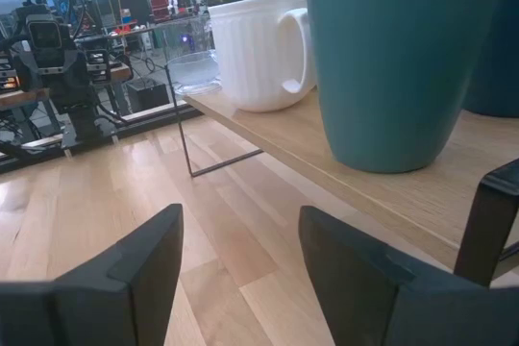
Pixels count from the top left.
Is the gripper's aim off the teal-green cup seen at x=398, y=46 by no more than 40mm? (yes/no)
No.

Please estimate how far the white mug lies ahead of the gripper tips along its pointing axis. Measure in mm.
About 163mm.

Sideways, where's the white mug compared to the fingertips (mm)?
Right 23mm.

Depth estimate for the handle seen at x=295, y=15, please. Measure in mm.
About 212mm.

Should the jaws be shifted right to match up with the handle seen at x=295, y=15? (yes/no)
Yes.

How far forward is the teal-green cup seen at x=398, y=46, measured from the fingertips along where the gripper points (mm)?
About 43mm.

